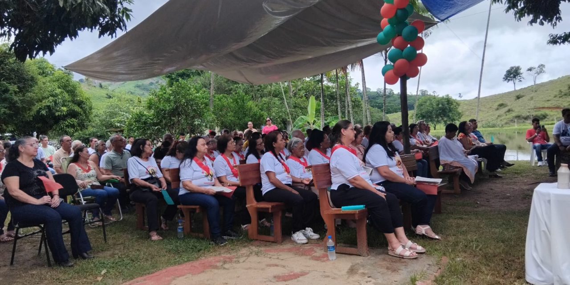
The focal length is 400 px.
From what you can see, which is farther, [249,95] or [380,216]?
[249,95]

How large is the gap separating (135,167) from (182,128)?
8595mm

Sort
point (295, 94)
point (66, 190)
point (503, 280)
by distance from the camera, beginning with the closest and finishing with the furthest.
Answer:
point (503, 280), point (66, 190), point (295, 94)

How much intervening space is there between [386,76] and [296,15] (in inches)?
69.4

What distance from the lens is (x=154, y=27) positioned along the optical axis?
5.50 m

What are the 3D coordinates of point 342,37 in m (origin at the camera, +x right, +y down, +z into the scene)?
(1.01, -1.86, 7.15)

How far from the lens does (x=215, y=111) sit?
19.0 meters

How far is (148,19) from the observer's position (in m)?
5.36

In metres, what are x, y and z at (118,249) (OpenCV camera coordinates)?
(-2.07, 1.32, 5.01)

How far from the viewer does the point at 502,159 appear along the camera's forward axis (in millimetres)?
10609

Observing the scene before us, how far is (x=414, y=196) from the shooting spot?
4.60 meters

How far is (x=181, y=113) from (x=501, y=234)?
1133 centimetres

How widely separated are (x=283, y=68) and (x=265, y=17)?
367 centimetres

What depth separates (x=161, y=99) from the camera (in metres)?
13.7

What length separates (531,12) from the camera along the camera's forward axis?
29.9 feet

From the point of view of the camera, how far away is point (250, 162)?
5.95 meters

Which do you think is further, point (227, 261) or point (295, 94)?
point (295, 94)

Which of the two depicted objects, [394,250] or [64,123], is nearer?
[394,250]

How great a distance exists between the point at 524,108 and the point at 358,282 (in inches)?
2679

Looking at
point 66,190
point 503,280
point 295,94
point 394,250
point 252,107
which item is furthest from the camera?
point 295,94

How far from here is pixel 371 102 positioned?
253ft

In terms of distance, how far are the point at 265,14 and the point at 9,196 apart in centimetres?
362

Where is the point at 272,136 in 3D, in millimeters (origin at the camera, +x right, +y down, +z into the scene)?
(-168, -80, 5348)
